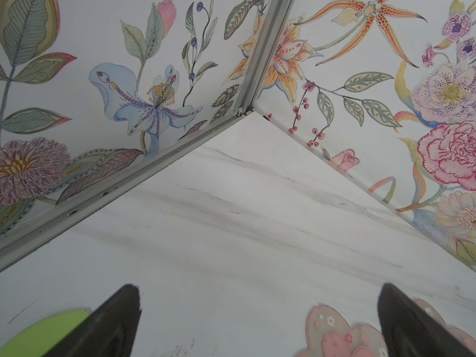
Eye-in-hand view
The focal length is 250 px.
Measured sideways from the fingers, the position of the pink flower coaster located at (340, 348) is 0.099 metres to the right.
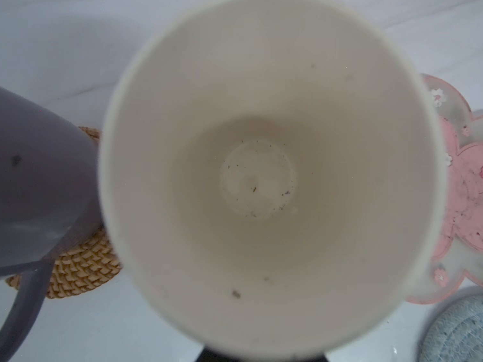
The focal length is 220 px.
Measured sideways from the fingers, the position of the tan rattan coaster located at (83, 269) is 0.116 metres to the left.
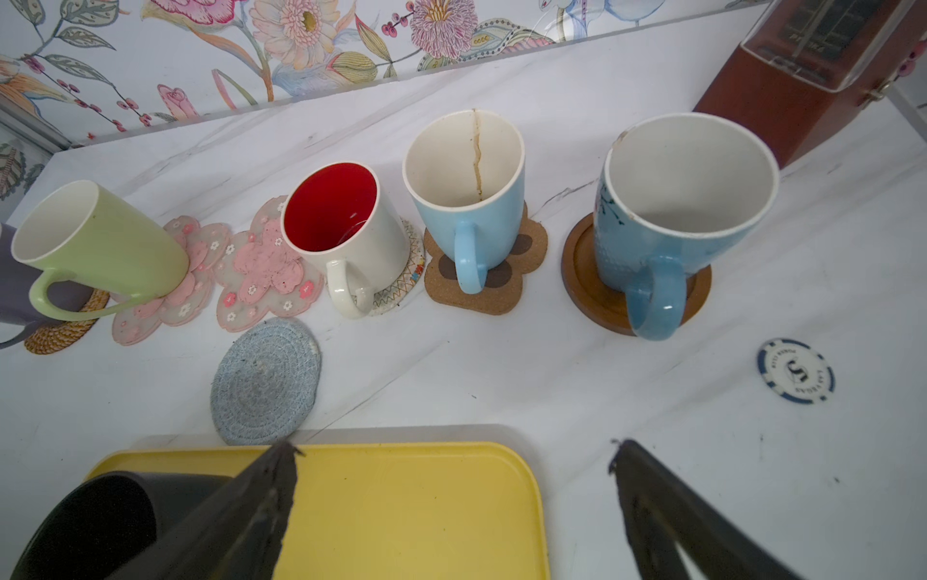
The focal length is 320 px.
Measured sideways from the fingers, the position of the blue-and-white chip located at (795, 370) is 0.235 metres to the right.
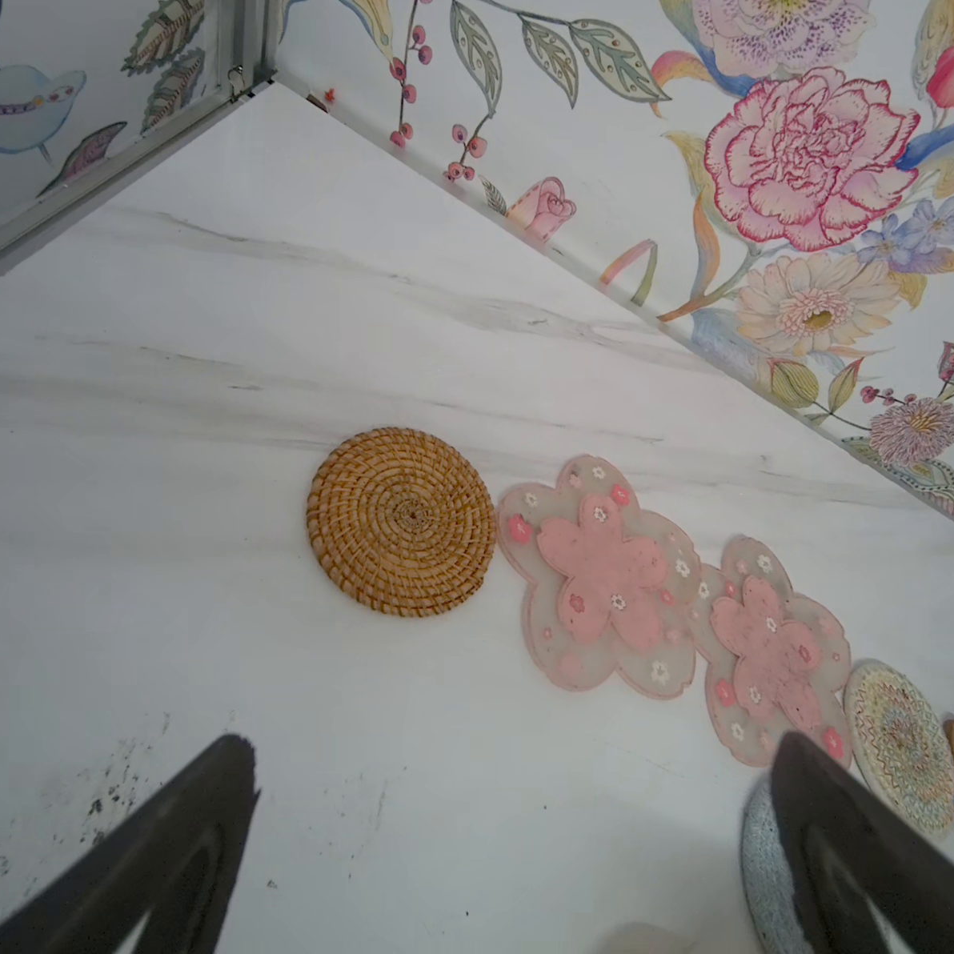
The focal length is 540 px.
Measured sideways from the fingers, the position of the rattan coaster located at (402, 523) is 0.058 metres to the left.
